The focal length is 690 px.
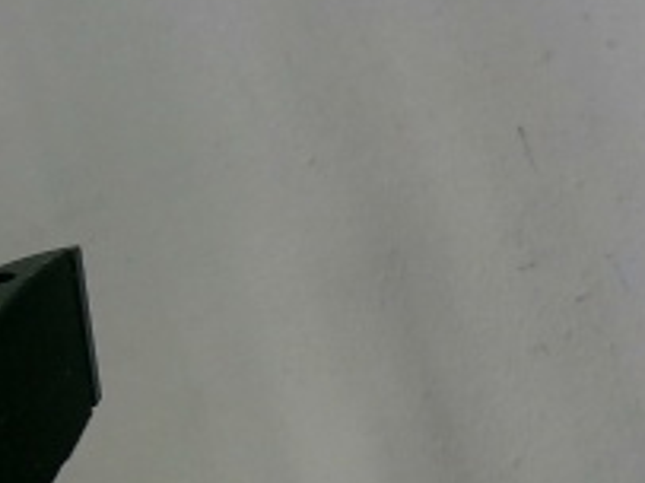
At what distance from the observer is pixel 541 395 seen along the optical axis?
226 millimetres

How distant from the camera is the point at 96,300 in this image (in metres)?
0.235

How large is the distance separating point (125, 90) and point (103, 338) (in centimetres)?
8.4

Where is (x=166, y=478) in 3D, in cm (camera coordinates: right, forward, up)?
(-5.2, 23.2, -7.9)

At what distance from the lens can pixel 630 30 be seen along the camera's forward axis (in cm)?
22.7

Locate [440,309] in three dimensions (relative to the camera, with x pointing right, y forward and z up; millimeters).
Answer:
(39, 229, -23)

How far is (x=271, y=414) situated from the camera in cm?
23.1

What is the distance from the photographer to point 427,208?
0.230 metres

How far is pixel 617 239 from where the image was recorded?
0.741 feet

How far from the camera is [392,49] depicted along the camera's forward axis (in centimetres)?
23.1

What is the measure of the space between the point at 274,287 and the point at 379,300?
35 millimetres

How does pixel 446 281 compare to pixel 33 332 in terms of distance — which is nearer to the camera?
pixel 33 332

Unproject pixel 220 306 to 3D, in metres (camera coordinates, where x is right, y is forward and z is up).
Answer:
(-0.034, 0.233, -0.022)

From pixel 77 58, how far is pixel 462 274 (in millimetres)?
150

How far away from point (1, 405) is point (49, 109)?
0.594 ft

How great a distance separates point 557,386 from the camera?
226 mm

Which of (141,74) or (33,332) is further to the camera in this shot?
(141,74)

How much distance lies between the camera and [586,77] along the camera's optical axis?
228mm

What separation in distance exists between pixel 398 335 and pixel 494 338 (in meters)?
0.031

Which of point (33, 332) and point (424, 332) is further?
point (424, 332)
